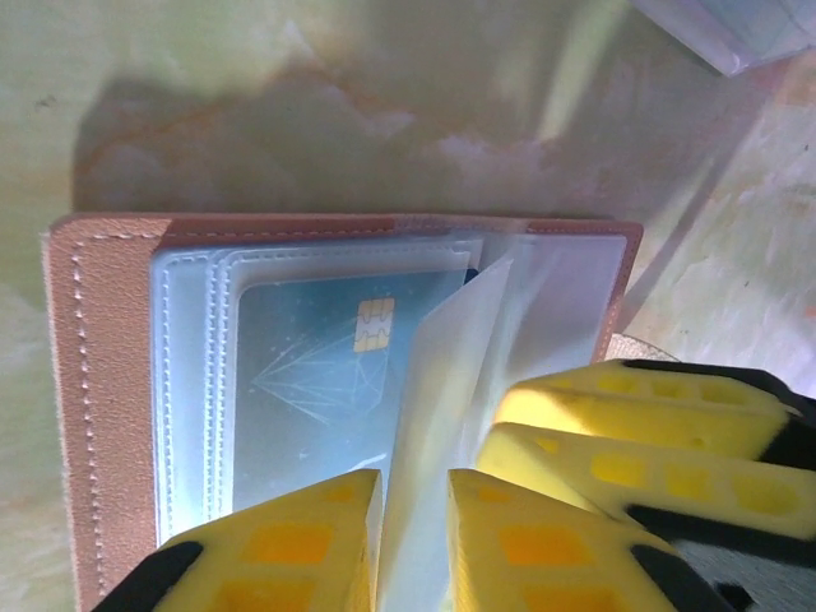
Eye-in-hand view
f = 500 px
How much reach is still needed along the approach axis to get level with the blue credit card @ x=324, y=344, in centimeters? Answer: Roughly 1.5 cm.
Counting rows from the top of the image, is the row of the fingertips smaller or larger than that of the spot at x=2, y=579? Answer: Smaller.
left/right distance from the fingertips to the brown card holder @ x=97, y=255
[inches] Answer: Left 1.9 in.
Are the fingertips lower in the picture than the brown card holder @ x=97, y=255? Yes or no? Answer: Yes.
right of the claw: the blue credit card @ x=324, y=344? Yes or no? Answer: No.
